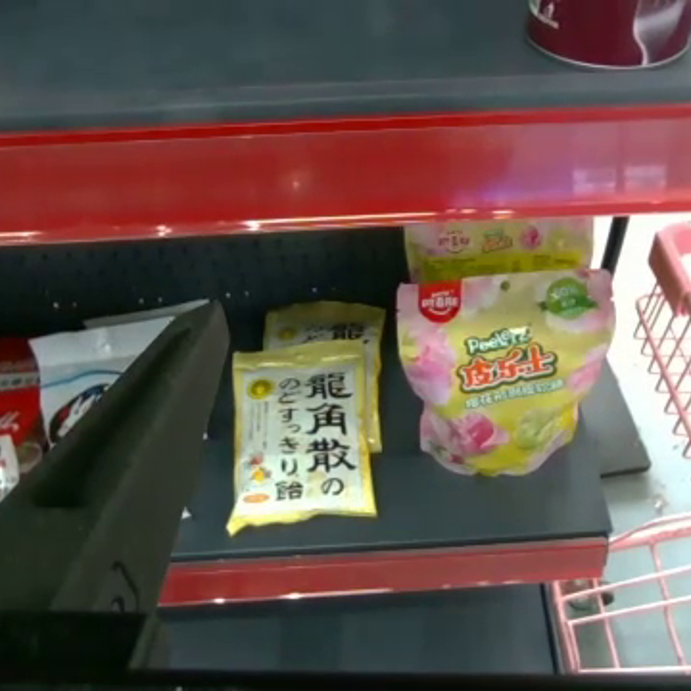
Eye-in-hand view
Input: how far away is the yellow pouch near (304, 478) from the camera in this shot
Output: Roughly 22.2 inches.
Input: For my lab report, what is the width of the yellow pouch near (304, 478)?
Output: Roughly 4.7 inches.
Input: Checking: how far is the maroon can from my camera right now?
Output: Roughly 8.9 inches.
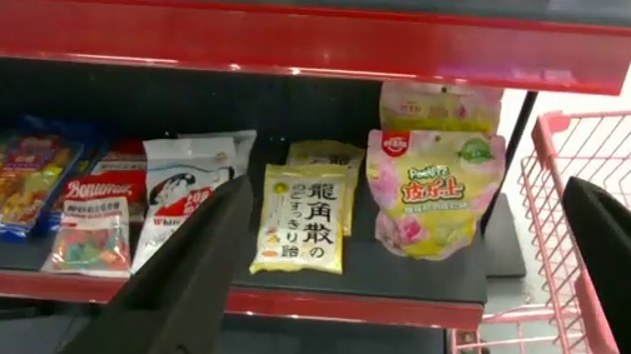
Input: how far away is the yellow bag near (298, 243) from the camera in this shot
Output: Roughly 23.5 inches.
Input: For my lab report, what is the width of the yellow bag near (298, 243)?
Output: Roughly 4.7 inches.
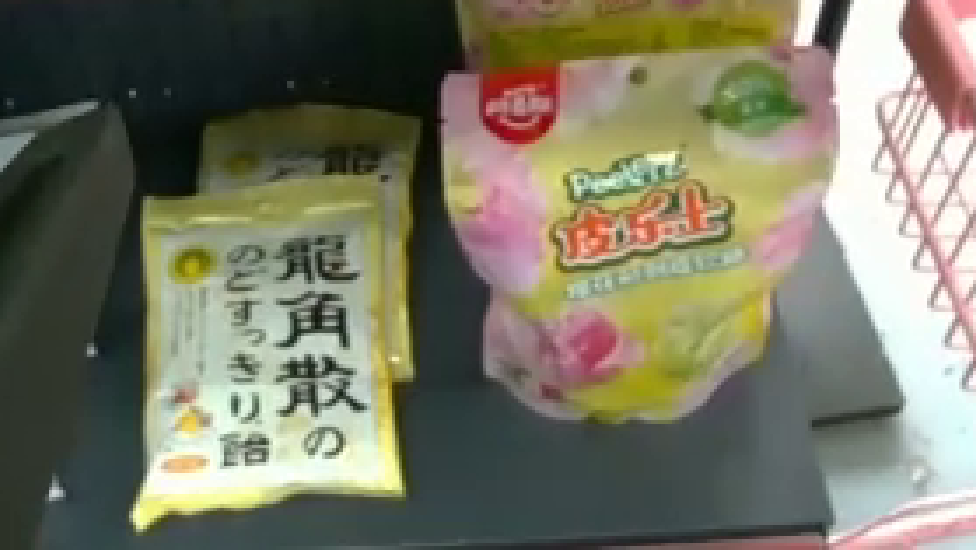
Input: how far away is the yellow pouch near (271, 418) from the camera in this shot
Output: Roughly 22.4 inches.
